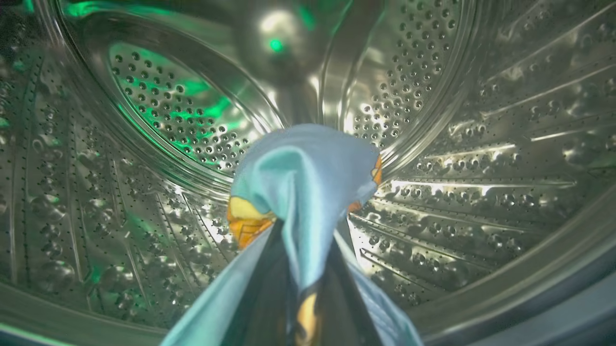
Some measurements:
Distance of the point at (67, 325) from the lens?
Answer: Around 13.1 cm.
